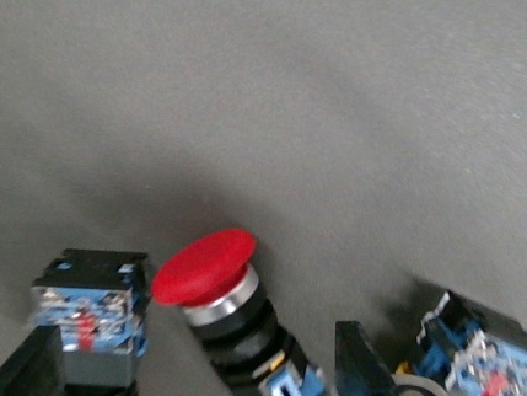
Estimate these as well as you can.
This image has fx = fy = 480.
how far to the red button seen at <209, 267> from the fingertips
1.5 inches.
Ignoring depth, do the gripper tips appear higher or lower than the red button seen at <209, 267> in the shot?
Lower.
